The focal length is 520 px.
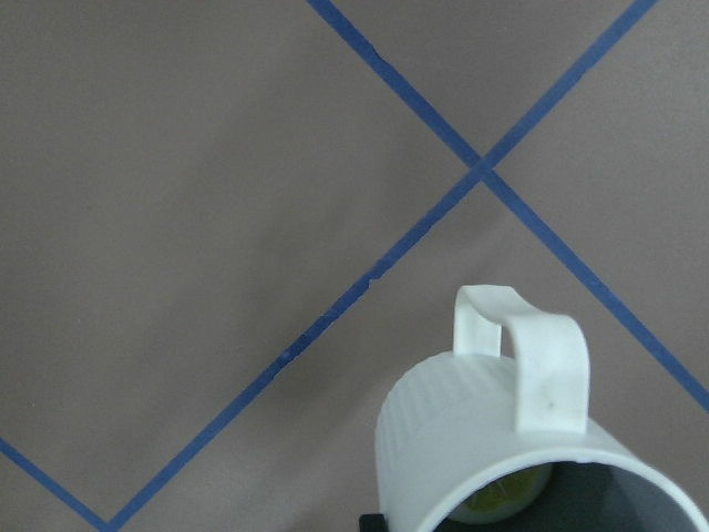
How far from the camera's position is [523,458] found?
0.134 metres

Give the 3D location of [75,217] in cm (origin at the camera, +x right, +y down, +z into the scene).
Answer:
(-19.0, -3.5, 35.0)

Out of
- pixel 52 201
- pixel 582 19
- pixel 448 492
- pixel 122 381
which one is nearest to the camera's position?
pixel 448 492

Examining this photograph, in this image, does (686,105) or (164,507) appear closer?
(686,105)

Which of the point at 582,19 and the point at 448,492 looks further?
the point at 582,19

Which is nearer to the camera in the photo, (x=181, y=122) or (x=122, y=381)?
(x=181, y=122)

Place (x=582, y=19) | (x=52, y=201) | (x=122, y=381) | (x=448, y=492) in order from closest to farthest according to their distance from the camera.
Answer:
1. (x=448, y=492)
2. (x=582, y=19)
3. (x=52, y=201)
4. (x=122, y=381)

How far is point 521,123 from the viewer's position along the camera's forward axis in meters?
0.325

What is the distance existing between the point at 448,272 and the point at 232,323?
154 mm

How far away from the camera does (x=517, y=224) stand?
1.111 ft

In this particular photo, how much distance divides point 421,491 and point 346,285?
0.217 m

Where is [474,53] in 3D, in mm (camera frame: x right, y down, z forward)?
(74, -133, 317)

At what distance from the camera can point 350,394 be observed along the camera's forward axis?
14.55 inches

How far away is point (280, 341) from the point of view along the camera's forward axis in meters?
0.363

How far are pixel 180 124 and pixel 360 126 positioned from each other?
117mm

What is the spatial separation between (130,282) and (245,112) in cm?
14.2

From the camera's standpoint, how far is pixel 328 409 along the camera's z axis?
0.373 meters

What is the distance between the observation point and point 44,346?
0.371 m

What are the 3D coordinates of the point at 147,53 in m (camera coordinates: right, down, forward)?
(-0.131, -0.136, 0.325)

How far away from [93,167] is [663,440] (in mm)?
439

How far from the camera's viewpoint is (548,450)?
137 millimetres

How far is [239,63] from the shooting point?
1.065 ft

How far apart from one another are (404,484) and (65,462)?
1.134 feet
